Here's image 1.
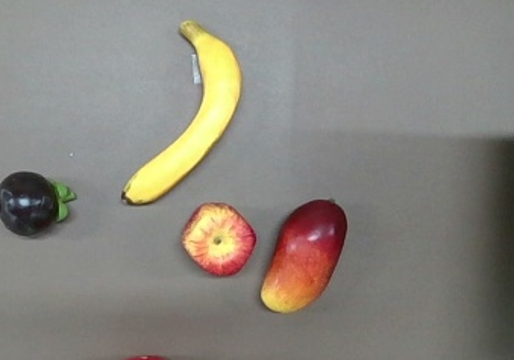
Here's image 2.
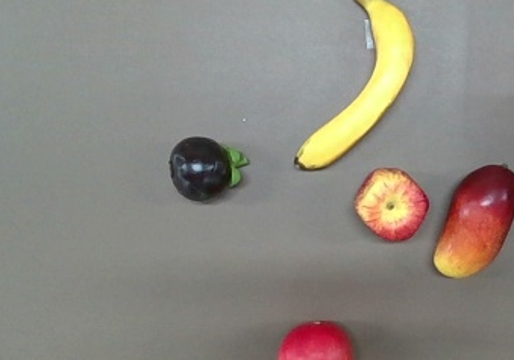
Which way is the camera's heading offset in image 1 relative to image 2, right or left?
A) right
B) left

A)

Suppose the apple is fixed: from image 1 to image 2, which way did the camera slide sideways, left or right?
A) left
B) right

A)

